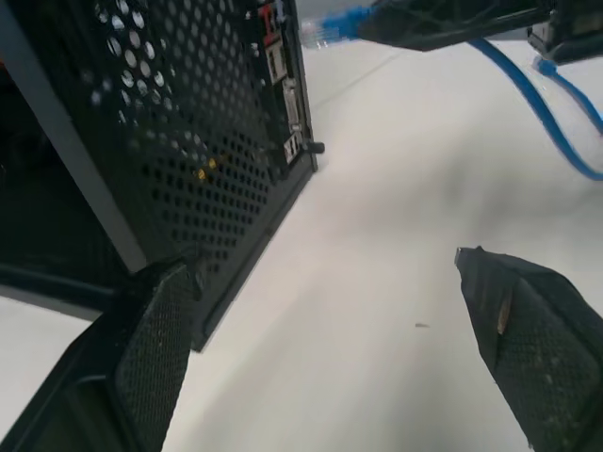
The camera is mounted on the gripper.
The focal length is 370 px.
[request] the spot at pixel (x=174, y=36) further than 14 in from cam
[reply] no
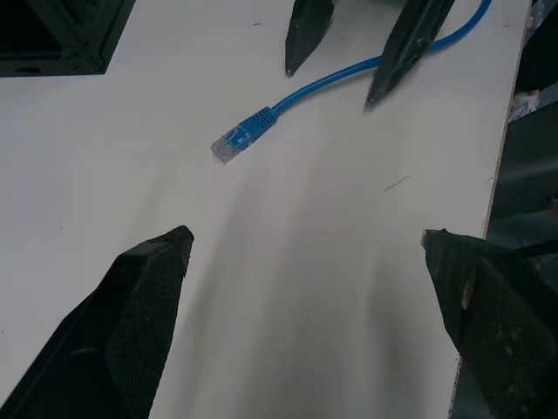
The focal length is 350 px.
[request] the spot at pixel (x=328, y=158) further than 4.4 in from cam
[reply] yes
